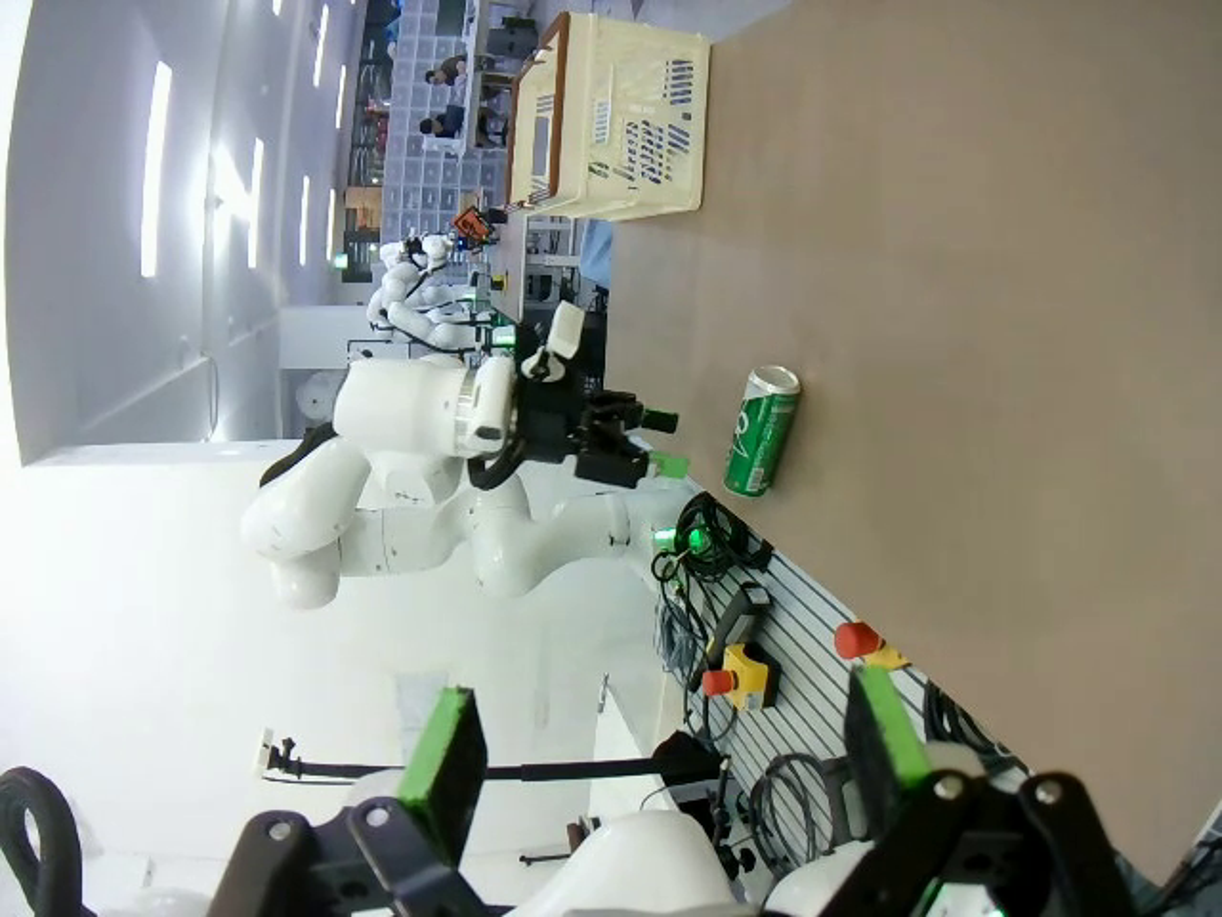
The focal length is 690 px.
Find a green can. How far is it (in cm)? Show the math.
Position in the image: (766, 415)
Edges: (743, 495), (779, 366)
Size in pixels = sqrt((779 - 743)^2 + (495 - 366)^2) = 134 px
Real size ≈ 14.1 cm
Distance = focal length * real size / size in pixels = 690 * 14.1 / 134 = 72.6 cm
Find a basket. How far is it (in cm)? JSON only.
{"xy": [608, 94], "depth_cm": 78.4}
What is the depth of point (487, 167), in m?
5.557
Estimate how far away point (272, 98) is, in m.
4.689
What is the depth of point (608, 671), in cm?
218.8
